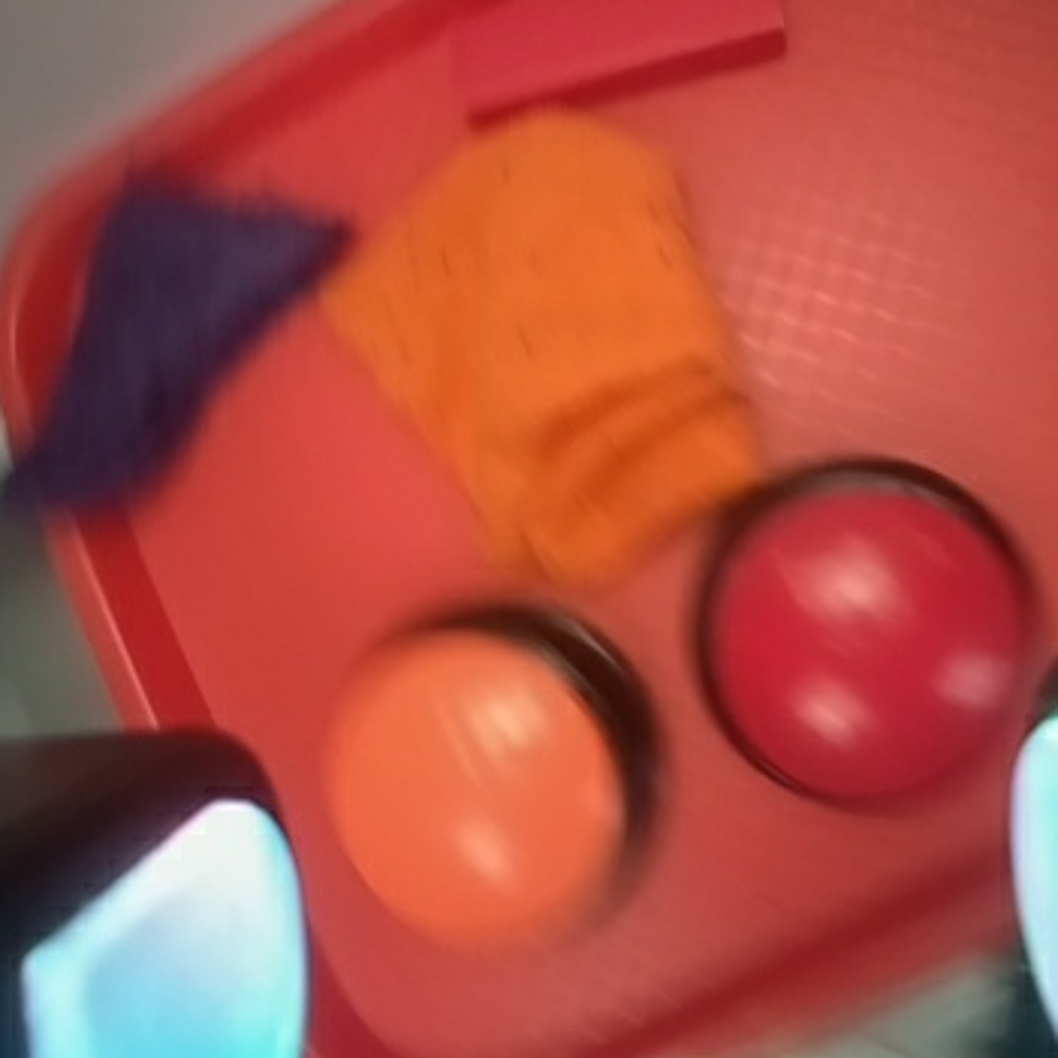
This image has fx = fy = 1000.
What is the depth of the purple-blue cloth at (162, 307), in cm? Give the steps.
Physical size ~ 12.6 cm
Edge pixels: (1, 504), (252, 199)
Apparent size = sqrt((252 - 1)**2 + (504 - 199)**2) = 395 px
Depth = focal length * physical size / apparent size = 1000 * 12.6 / 395 = 31.9 cm
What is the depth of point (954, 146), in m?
0.275
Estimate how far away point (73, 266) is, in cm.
31.9
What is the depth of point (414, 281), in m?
0.287
